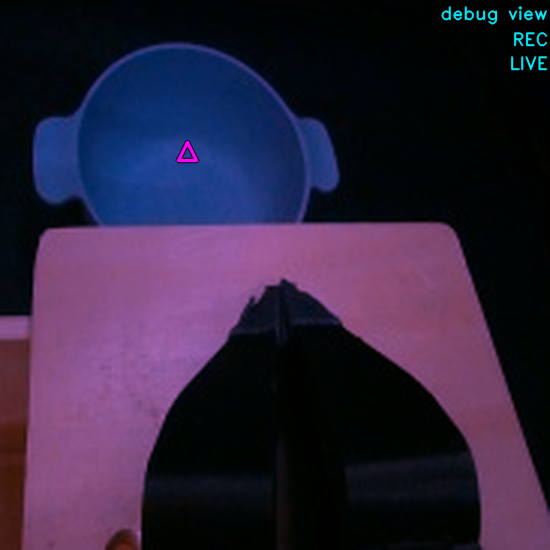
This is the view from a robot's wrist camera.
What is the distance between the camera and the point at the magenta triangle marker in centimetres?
Around 36.5 cm.
